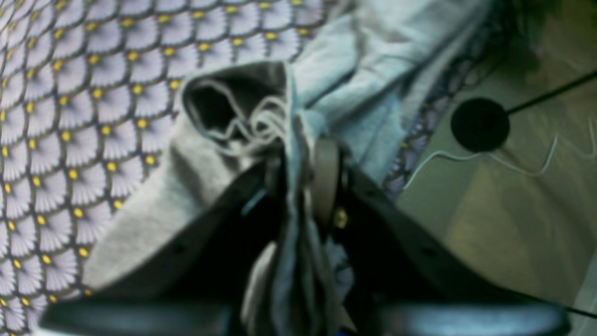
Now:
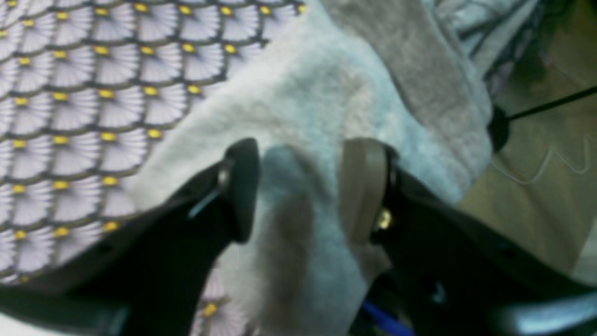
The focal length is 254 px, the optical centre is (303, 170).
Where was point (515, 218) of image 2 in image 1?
[527, 213]
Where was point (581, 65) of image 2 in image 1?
[577, 48]
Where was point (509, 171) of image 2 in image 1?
[515, 165]
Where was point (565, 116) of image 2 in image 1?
[566, 103]
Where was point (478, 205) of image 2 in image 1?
[487, 204]
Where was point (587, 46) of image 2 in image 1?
[580, 29]
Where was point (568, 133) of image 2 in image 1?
[572, 119]
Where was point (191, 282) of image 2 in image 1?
on the gripper
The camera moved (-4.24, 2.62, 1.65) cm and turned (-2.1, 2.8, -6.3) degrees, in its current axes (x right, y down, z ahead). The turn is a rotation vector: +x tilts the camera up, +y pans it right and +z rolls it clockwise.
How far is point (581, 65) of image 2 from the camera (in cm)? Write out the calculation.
In image 1: (577, 48)
Lens distortion: too large to triangulate
Depth by eye ~ 100.5 cm
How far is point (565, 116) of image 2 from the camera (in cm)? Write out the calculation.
In image 1: (566, 103)
Lens distortion: too large to triangulate
Depth by eye ~ 98.9 cm
